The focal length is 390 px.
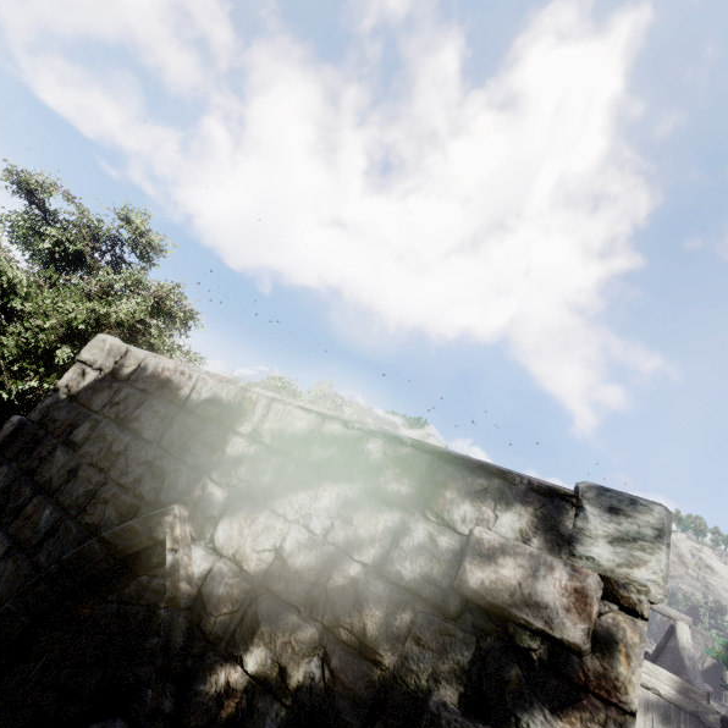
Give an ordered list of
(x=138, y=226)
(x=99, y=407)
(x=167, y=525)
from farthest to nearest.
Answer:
(x=138, y=226), (x=99, y=407), (x=167, y=525)

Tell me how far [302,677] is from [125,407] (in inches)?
123

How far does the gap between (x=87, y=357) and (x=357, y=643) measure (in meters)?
4.52

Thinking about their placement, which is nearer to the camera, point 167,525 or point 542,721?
point 542,721

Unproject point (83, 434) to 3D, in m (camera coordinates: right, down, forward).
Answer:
(-2.93, 0.74, 4.02)

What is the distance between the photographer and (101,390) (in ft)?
14.3

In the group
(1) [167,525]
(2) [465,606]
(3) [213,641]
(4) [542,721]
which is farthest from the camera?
(1) [167,525]

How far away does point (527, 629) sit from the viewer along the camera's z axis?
205 cm

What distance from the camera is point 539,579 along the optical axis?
83.3 inches

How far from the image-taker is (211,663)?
242cm

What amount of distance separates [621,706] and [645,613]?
0.43 metres

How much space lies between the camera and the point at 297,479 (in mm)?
2964

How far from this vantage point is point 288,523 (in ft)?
9.14

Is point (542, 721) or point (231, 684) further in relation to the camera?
point (231, 684)

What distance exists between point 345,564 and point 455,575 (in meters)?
0.69

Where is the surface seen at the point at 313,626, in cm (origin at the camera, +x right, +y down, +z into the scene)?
(-31, 159, 237)

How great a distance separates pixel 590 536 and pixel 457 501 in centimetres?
74

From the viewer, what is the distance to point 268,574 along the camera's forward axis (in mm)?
2626

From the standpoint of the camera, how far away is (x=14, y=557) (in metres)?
3.38

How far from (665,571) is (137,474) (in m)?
3.86

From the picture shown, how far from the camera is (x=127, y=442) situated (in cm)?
375

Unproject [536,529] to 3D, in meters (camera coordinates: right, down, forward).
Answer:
(1.00, 0.97, 2.30)

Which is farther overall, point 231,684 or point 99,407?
point 99,407
